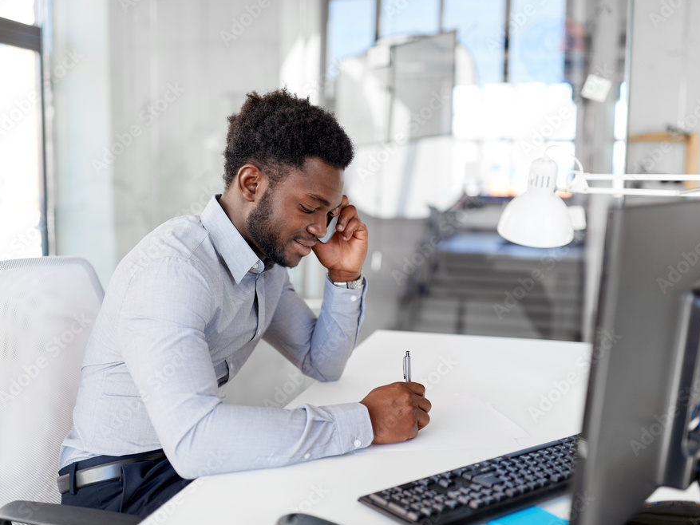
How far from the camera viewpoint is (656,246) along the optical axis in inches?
22.3

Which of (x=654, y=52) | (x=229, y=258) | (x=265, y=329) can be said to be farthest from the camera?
(x=654, y=52)

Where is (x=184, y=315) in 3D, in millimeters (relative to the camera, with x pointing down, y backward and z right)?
(86, -1016, -268)

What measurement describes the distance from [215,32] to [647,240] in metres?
3.82

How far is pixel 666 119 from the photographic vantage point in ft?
11.5

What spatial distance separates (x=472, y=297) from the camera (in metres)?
3.92

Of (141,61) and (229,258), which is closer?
(229,258)

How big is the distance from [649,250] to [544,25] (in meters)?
3.43

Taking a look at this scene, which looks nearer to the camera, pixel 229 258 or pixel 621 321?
pixel 621 321

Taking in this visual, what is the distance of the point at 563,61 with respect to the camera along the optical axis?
3.58m

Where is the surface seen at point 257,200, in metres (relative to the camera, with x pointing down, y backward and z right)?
(-0.12, -1.26, -0.19)

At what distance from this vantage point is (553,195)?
4.29 ft

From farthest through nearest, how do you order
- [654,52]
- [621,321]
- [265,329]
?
[654,52] > [265,329] > [621,321]

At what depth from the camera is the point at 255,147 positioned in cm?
130

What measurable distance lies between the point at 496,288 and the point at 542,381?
7.83ft

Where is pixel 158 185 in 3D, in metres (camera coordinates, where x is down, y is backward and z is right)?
(-0.49, -4.02, -1.23)

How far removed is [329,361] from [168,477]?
1.55 feet

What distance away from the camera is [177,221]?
1.24 metres

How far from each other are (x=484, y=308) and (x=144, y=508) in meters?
3.06

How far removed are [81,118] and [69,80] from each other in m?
0.24

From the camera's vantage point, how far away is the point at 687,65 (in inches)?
136

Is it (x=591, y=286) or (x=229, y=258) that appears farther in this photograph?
(x=591, y=286)

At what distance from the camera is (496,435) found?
113 cm
